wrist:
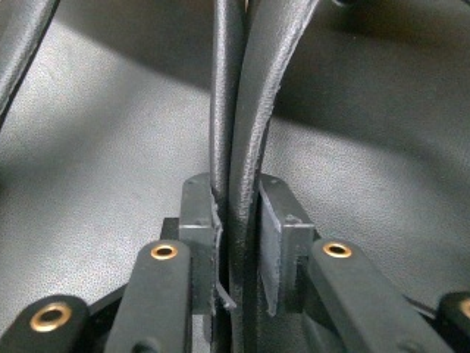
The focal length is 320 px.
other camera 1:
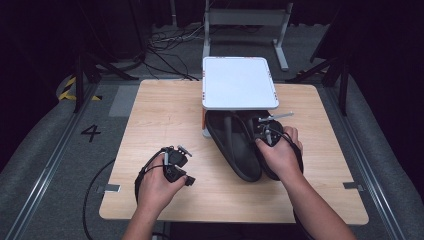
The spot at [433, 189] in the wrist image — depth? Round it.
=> 12 centimeters
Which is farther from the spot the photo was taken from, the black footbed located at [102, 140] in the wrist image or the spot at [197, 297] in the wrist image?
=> the black footbed located at [102, 140] in the wrist image
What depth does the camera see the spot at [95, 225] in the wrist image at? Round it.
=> 12 centimeters
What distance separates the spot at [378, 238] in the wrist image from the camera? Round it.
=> 12 centimeters
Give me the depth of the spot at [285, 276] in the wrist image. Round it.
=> 8 centimeters
